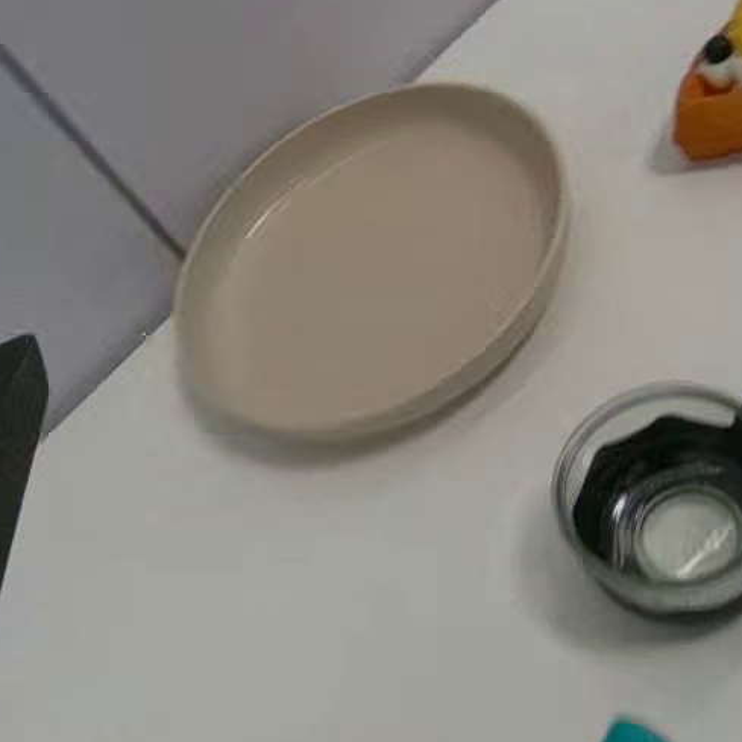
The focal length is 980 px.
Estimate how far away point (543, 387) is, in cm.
42.6
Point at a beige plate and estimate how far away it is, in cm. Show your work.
Pixel: (377, 249)
Endpoints: (189, 375), (557, 154)
Apparent size = sqrt((557 - 189)**2 + (375 - 154)**2) = 429 px
Actual size ~ 20.8 cm
Depth = focal length * actual size / apparent size = 980 * 20.8 / 429 = 47.5 cm
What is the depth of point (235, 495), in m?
0.473
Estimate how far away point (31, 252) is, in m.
0.521
